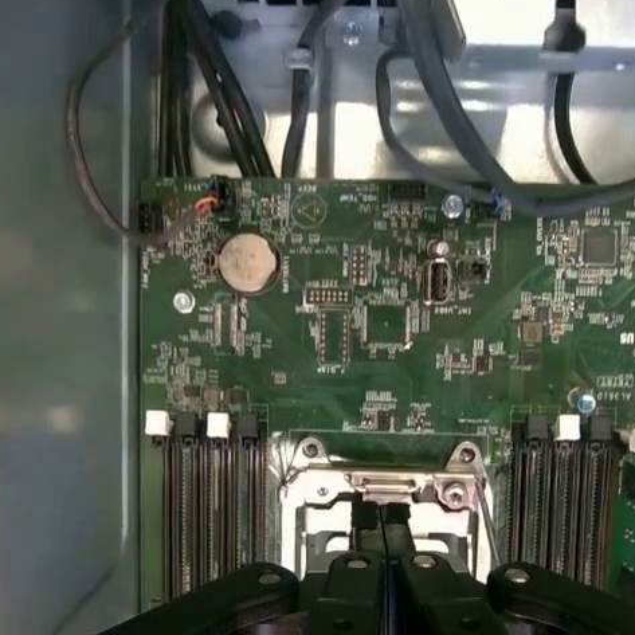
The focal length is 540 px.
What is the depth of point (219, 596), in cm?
9.8
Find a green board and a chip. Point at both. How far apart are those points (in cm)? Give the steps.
Green board: pixel (395, 329), depth ~ 18.9 cm
Chip: pixel (598, 239), depth ~ 18.5 cm
Gap in the image plane ~ 7.7 cm
Depth gap = 18.9 - 18.5 = 0.4 cm
Total distance = sqrt(gap in the image plane**2 + depth gap**2) = sqrt(7.7**2 + 0.4**2) = 7.7 cm
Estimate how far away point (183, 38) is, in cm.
19.7
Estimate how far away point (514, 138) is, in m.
0.198
